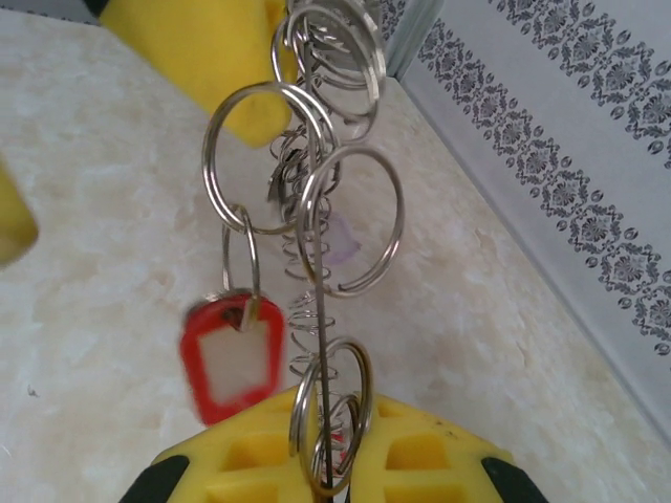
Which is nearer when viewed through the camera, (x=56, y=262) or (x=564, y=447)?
(x=56, y=262)

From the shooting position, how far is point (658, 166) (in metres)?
0.45

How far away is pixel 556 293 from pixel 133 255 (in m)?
0.49

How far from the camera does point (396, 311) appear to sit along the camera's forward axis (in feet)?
1.29

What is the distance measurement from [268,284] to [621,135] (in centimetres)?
44.0

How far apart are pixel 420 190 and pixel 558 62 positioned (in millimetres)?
243

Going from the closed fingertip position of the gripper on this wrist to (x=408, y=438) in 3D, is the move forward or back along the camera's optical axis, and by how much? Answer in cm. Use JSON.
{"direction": "back", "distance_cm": 2.3}

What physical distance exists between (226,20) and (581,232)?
1.766ft

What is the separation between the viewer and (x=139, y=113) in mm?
424

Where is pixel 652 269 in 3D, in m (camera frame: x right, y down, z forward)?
(0.356, 0.016, 0.459)

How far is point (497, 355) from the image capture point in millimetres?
410

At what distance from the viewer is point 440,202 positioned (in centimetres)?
53.8

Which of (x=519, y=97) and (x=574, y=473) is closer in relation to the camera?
(x=574, y=473)

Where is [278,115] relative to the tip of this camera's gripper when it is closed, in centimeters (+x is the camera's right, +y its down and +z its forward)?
(-1.6, -7.3, 1.7)

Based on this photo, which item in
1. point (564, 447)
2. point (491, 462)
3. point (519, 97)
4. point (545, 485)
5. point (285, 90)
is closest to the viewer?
point (491, 462)

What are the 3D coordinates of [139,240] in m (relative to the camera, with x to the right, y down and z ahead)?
(-0.159, -0.013, 0.333)

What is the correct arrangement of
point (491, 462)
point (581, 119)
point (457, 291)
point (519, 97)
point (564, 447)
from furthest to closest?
point (519, 97) → point (581, 119) → point (457, 291) → point (564, 447) → point (491, 462)

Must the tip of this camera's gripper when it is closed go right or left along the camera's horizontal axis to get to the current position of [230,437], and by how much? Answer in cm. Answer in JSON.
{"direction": "left", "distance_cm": 1.8}

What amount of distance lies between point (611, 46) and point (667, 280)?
27.6 cm

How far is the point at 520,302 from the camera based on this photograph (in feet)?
1.56

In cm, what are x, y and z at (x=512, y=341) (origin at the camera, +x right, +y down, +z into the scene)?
(18.5, 9.0, 43.1)

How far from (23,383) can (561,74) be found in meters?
0.64

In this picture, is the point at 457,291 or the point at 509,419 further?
the point at 457,291

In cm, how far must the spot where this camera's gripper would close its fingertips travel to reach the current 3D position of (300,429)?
2.4

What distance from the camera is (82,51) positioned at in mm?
448

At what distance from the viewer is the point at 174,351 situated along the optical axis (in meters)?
0.29

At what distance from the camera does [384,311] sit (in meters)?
0.39
